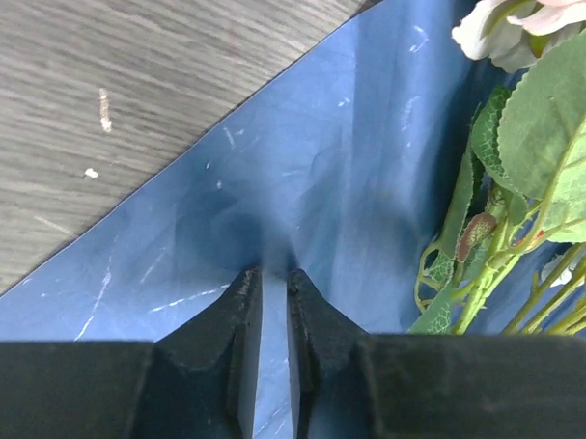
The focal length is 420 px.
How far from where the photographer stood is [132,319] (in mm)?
140

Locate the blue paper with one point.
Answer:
[333,161]

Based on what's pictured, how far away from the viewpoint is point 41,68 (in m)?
0.092

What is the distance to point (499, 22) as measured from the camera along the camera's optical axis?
11.3 centimetres

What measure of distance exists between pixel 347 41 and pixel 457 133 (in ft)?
0.169

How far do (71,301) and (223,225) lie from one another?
0.053m

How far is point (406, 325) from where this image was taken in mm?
185

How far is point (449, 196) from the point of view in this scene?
153mm

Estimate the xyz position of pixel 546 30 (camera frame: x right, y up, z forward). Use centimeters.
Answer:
(5.8, 4.3, 9.7)

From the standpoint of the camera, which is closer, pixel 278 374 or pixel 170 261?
pixel 170 261

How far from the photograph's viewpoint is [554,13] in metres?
0.093

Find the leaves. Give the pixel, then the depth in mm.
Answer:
(584, 114), 103 mm

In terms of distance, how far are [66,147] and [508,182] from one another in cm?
12.2

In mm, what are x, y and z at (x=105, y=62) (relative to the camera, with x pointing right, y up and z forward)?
(-44, 37, 96)

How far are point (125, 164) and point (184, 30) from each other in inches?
1.50

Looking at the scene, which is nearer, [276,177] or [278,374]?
[276,177]

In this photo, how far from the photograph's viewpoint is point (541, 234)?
0.126 meters

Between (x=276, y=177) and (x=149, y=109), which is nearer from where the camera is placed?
(x=149, y=109)

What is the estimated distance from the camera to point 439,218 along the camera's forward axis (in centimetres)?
15.7
